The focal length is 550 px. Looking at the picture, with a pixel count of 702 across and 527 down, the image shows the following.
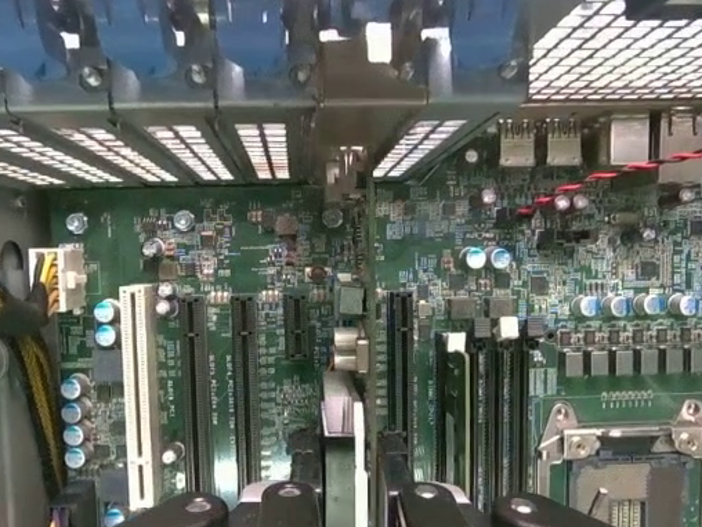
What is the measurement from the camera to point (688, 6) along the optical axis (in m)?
0.09

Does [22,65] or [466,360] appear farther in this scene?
[466,360]

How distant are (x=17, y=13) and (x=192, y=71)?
0.03 meters

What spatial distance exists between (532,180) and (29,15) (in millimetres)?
185

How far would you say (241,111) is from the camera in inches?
4.43

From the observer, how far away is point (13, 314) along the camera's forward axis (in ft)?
0.49

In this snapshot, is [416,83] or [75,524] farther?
[75,524]

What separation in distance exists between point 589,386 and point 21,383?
0.735 feet

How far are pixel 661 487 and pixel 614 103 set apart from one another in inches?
6.24

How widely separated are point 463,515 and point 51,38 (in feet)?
0.38

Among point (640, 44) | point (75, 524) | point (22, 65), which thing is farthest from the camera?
point (75, 524)

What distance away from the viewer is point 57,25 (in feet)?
0.32

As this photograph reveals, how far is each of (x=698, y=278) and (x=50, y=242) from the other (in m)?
0.26

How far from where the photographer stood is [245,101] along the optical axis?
0.11 meters

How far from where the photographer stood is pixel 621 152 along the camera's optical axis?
7.88 inches

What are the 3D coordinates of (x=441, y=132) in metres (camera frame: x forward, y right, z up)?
(0.139, 0.022, 0.033)

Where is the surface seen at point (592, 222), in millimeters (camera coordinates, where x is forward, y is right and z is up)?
(228, 98, 17)

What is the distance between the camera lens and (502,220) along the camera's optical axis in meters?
0.22

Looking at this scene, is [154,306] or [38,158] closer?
[38,158]

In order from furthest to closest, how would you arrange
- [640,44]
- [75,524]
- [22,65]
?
[75,524] > [640,44] > [22,65]

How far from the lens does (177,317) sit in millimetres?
210

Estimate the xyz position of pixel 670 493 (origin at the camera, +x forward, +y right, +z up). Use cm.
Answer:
(23.0, 13.4, -9.6)

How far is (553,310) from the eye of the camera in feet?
0.74
